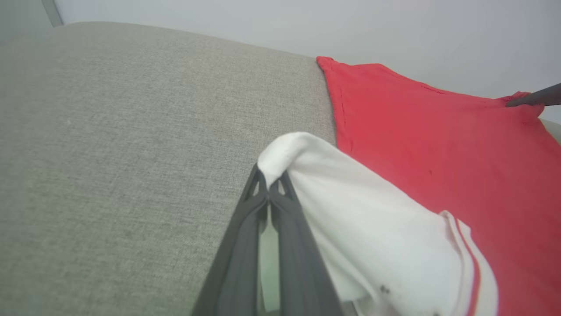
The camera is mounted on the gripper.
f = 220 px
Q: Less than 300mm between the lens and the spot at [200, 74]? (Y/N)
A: Y
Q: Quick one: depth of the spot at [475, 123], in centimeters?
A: about 26.1cm
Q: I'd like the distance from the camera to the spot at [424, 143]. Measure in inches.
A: about 8.5in
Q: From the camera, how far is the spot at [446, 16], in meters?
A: about 0.445m
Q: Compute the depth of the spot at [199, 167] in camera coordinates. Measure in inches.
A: about 5.9in
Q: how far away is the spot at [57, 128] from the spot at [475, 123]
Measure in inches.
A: about 16.6in
